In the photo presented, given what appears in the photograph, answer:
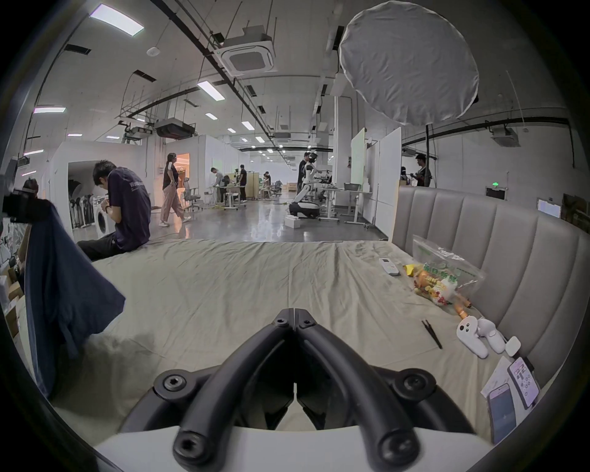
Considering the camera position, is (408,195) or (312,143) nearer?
(408,195)

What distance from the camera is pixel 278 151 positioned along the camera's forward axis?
6.41m

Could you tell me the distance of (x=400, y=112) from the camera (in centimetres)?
77.1

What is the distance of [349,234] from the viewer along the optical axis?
2826 millimetres

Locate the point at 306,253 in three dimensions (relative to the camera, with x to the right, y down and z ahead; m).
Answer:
(0.050, 0.079, 0.806)

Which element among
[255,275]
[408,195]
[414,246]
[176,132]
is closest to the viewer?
[414,246]

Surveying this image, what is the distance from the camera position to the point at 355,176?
3847mm

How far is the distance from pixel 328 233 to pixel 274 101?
624.1 cm

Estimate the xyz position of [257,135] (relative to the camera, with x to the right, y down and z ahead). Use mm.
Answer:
(-1633, -4314, 6526)

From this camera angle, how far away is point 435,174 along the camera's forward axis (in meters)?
5.66

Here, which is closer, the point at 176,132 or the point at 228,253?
the point at 228,253

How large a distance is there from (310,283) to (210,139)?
7511mm

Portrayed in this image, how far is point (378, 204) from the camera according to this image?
3.03m

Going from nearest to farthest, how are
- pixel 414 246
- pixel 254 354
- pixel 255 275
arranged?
pixel 254 354
pixel 414 246
pixel 255 275

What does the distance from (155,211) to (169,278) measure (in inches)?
274.70

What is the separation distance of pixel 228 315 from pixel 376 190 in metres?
3.40

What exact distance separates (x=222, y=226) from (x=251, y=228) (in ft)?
2.35

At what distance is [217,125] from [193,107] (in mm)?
1372

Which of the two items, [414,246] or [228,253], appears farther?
[228,253]

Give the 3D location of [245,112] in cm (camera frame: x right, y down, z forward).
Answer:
(-198.4, -495.7, 569.9)

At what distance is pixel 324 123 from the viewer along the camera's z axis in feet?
19.68

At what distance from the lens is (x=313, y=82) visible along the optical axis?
4.51 metres

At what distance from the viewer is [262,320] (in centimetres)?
39.1
